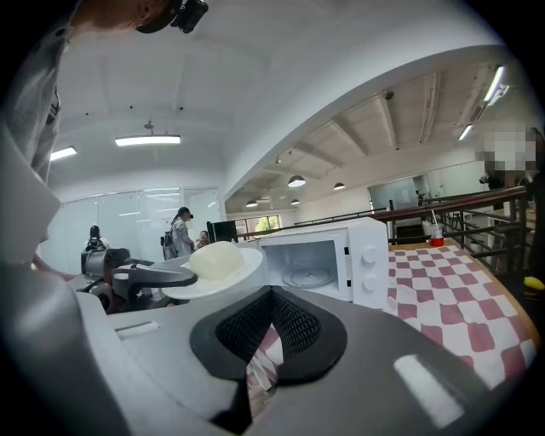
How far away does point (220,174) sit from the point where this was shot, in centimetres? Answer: 337.8
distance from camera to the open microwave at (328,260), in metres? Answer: 0.609
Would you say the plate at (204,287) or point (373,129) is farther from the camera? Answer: point (373,129)
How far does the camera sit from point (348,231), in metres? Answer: 0.321
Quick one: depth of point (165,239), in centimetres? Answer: 149.1
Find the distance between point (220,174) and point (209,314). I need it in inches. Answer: 152.0
